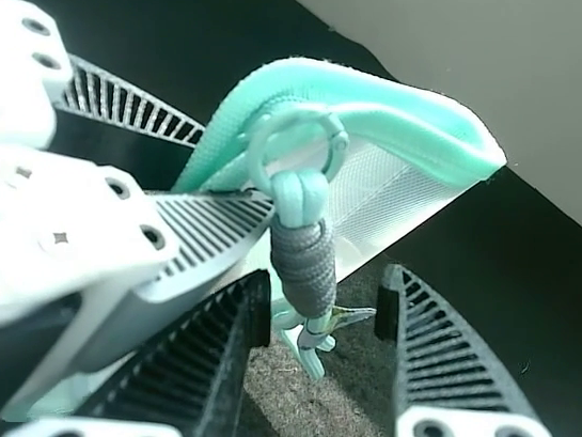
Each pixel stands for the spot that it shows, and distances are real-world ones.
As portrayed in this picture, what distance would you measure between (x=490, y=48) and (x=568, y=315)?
8.85 inches

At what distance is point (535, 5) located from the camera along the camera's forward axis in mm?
356

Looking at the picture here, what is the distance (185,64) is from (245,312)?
395 mm

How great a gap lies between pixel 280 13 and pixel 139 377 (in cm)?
51.9

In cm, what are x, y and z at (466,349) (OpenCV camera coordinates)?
(3.5, 2.6, 9.8)

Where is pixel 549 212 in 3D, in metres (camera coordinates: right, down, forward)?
(0.241, -0.006, 0.455)

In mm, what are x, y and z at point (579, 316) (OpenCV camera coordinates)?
(233, 79, 397)

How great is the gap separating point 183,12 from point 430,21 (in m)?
0.25

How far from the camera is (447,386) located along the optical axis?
9.1 cm

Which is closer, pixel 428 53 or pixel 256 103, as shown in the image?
pixel 256 103

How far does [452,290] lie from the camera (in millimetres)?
383

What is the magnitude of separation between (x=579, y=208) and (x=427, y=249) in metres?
0.14

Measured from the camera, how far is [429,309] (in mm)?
113

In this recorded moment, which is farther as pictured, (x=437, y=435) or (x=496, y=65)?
(x=496, y=65)

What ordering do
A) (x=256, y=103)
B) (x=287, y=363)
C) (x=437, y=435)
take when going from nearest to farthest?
1. (x=437, y=435)
2. (x=256, y=103)
3. (x=287, y=363)

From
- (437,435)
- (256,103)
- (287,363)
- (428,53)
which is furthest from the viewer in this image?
(428,53)

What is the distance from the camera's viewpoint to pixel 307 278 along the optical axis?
11.8 centimetres

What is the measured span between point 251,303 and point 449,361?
4.5 centimetres

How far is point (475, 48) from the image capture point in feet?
1.32

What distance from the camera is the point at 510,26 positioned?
0.38 metres

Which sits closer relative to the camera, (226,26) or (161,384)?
(161,384)

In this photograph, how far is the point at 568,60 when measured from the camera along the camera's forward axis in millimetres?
357

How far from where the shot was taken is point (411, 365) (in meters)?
0.10
